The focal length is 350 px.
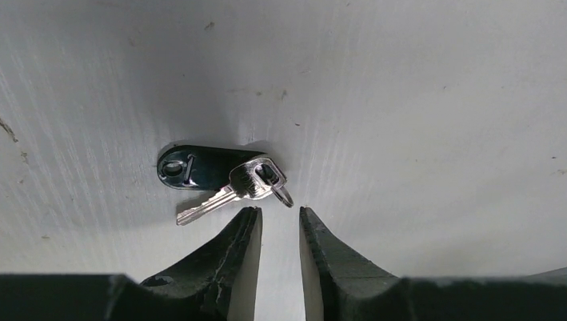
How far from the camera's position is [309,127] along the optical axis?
0.459 ft

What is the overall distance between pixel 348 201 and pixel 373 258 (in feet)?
0.25

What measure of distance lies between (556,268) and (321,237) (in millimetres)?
442

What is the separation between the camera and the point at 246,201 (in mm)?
160

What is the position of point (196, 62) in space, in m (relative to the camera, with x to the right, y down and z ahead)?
(-0.027, -0.030, 0.108)

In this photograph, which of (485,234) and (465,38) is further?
(485,234)

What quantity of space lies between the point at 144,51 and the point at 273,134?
0.06 metres

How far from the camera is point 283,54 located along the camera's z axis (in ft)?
0.38

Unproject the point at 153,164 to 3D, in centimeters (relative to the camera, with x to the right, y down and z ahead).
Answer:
(-4.8, 0.2, 12.9)

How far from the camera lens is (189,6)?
0.10m

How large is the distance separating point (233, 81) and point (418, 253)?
20.7 centimetres

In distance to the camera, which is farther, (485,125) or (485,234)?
(485,234)

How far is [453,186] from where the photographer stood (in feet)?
0.67

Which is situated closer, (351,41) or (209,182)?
(351,41)

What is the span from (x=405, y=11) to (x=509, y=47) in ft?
0.19

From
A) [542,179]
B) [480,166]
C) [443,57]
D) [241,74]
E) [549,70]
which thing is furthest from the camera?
[542,179]

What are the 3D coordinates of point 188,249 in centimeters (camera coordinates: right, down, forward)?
(-4.7, 4.4, 17.1)

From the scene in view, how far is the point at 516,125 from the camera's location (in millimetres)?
181

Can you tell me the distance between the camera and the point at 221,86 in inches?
4.57

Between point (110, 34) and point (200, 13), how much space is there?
0.03 meters

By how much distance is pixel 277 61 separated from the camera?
11.6cm

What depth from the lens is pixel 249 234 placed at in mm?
104

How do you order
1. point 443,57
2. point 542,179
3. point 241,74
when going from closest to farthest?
point 241,74 → point 443,57 → point 542,179
